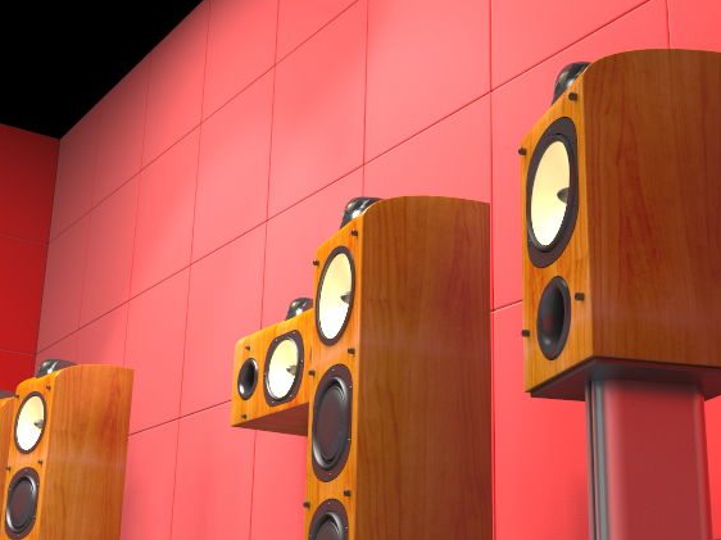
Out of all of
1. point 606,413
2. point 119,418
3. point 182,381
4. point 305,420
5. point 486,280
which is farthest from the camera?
point 182,381

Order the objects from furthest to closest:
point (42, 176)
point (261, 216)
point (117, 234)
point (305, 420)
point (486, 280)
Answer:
point (42, 176) → point (117, 234) → point (261, 216) → point (305, 420) → point (486, 280)

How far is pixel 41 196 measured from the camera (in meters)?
5.07

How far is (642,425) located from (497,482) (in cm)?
94

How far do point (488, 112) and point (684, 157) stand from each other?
1.16m

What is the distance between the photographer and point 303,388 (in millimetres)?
2457

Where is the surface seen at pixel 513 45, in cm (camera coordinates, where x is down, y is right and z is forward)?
(-48, 33, 245)

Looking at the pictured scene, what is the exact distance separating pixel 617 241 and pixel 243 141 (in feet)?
7.75

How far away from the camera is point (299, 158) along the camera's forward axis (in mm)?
3189

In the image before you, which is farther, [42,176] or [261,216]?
[42,176]

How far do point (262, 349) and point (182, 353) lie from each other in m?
1.00

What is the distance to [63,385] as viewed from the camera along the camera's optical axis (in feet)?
9.61

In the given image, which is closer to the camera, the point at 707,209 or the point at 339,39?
the point at 707,209

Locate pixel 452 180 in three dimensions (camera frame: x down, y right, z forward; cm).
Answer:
(-20, 21, 255)

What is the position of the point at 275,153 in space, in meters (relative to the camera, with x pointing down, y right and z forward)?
(-0.34, -0.25, 3.33)

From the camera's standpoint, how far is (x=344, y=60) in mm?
3082

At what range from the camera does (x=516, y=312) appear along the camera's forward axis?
2268 mm

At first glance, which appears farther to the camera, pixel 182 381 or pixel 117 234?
pixel 117 234

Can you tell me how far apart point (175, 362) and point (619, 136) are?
251 cm

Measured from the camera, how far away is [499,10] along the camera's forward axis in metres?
2.52

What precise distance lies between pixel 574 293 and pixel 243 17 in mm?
2634

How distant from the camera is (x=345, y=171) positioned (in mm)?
2958

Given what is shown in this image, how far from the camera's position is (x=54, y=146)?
16.9ft
